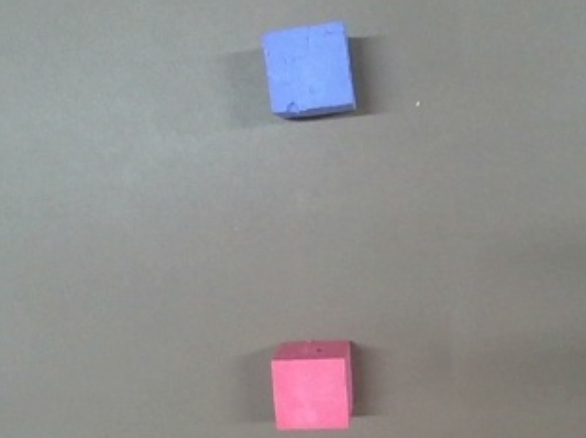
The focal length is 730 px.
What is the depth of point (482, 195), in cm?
60.2
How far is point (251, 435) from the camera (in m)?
0.653
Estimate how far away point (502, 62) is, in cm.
58.0
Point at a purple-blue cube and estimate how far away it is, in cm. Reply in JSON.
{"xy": [307, 70], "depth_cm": 53.1}
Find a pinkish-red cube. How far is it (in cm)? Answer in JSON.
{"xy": [311, 384], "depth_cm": 57.7}
